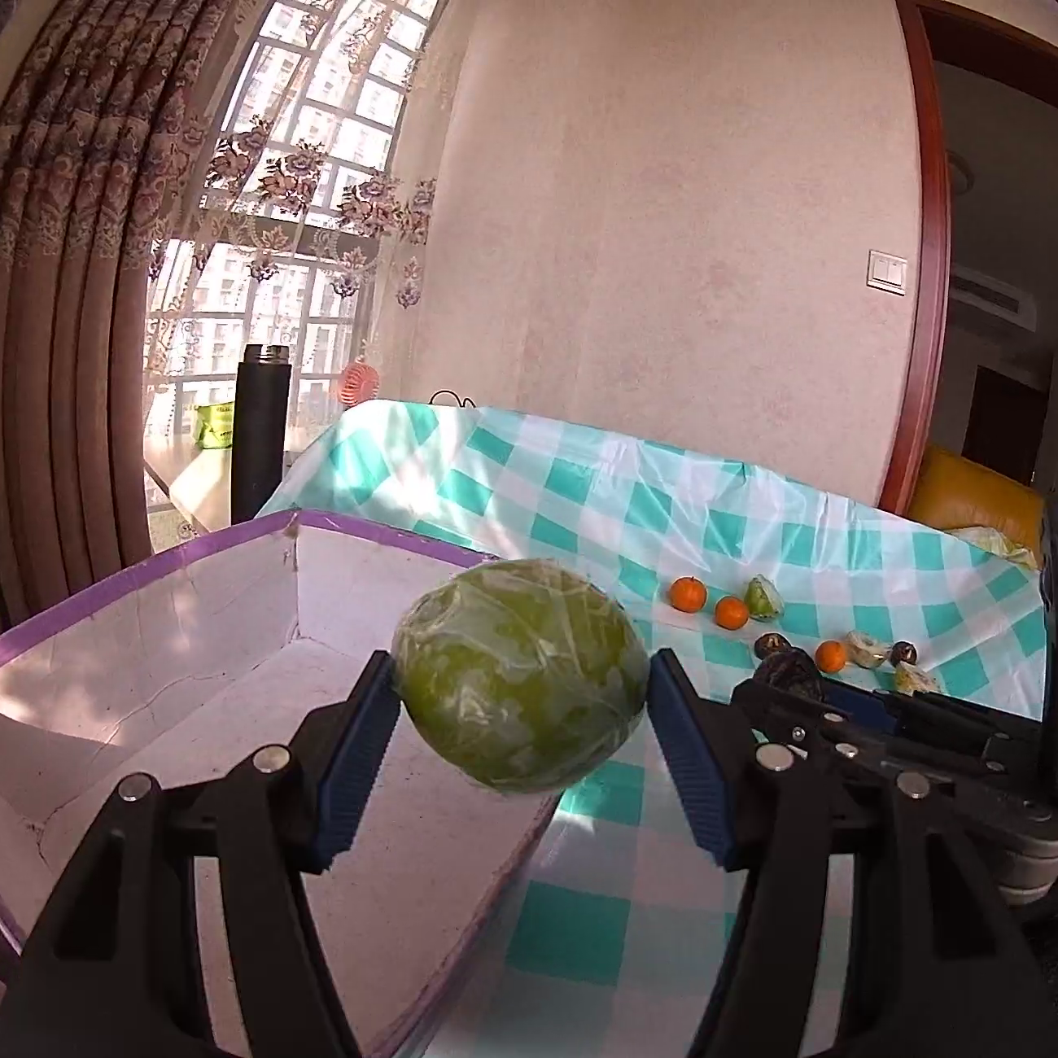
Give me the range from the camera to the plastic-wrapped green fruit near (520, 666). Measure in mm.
It's about 95 millimetres away.
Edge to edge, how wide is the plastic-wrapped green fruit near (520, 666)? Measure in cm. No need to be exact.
My estimate is 5 centimetres.
